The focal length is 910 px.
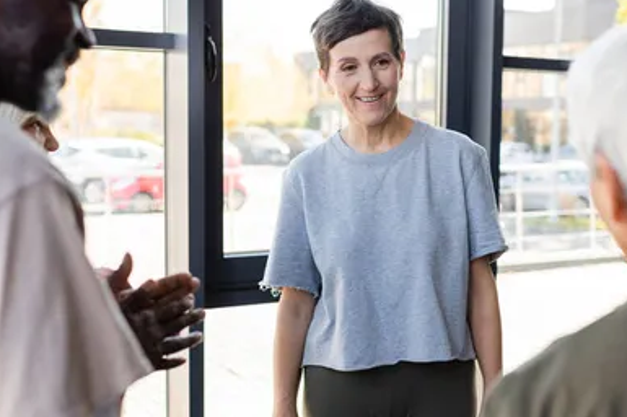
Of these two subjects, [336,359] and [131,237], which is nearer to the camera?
[336,359]

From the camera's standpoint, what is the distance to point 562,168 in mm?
2965

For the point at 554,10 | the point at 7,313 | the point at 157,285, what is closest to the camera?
the point at 7,313

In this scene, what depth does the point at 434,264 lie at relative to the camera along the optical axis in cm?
185

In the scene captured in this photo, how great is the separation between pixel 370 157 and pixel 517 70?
1.15 meters

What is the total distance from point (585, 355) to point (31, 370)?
48 centimetres

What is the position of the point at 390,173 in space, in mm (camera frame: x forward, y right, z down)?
(1877, 158, -72)

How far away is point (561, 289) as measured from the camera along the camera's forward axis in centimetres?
310

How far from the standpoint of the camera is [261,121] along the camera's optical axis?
2.52 metres

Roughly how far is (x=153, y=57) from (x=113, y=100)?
15 cm

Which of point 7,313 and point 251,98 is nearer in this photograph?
point 7,313

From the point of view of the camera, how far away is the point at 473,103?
282 centimetres

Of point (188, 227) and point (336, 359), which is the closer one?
point (336, 359)

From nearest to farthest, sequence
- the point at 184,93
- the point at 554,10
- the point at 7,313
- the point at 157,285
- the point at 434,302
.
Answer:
the point at 7,313, the point at 157,285, the point at 434,302, the point at 184,93, the point at 554,10

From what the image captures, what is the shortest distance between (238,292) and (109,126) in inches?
21.8

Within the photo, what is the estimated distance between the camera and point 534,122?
2.91 meters

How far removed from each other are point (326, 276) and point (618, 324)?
1.12 m

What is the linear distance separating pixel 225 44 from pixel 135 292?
145cm

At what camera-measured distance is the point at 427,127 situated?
1.94 m

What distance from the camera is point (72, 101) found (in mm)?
2338

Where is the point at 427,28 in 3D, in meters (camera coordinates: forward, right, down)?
(2.79, 0.35, -0.55)

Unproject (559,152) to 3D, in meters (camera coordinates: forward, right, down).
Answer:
(2.94, 0.80, -0.18)

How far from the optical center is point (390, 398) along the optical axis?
6.01 feet
